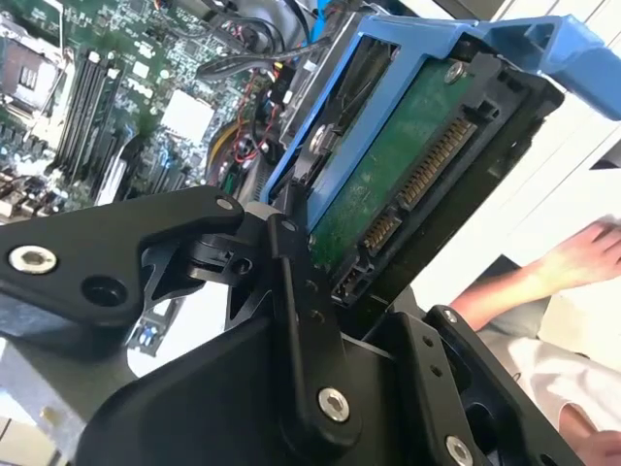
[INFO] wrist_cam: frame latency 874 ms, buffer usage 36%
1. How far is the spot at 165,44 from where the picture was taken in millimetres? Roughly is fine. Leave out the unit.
380
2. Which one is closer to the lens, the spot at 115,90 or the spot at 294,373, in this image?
spot at 294,373
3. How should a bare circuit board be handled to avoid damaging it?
By its edges, while grounded against static
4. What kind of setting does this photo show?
It shows an indoor work area with an opened-up computer and its exposed electronics.
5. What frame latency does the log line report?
The log line reports a frame latency of 874 ms.
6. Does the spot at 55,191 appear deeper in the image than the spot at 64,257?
yes
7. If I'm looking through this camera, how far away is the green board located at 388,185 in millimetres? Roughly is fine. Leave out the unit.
110
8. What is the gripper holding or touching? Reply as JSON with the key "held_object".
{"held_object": "hard drive in a blue caddy"}
